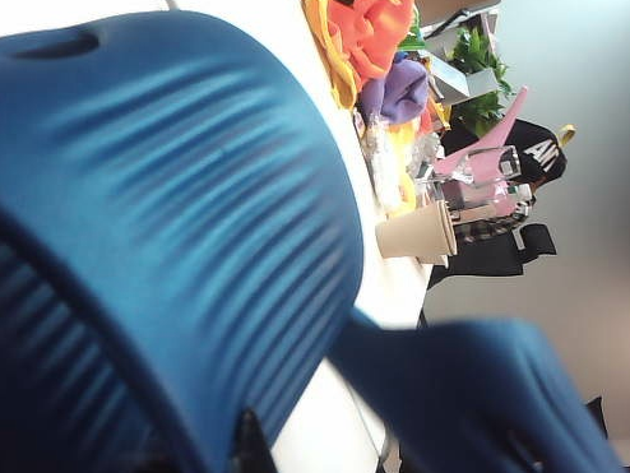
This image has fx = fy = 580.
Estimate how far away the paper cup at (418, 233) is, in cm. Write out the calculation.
True span: about 10.2 cm
Edges: (379, 243), (452, 225)
Apparent span = sqrt((452 - 379)^2 + (243 - 225)^2) = 75 px
Depth = focal length * true span / apparent span = 580 * 10.2 / 75 = 78.9 cm
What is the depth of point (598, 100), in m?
3.504
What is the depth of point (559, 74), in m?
3.535
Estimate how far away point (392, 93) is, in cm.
93.0
